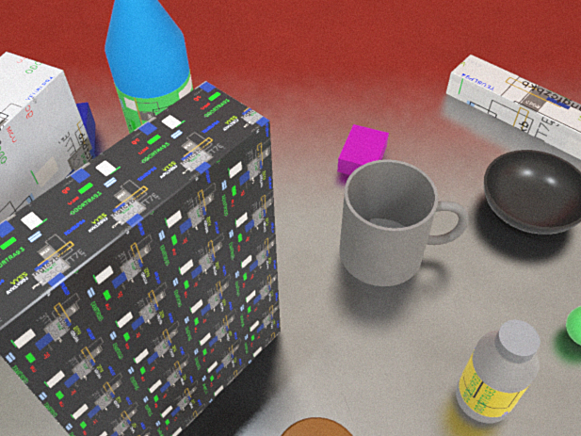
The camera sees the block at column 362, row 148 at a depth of 72.5 cm.
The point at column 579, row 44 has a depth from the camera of 87.3 cm.
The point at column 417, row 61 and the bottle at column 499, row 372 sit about 49.9 cm from each other.
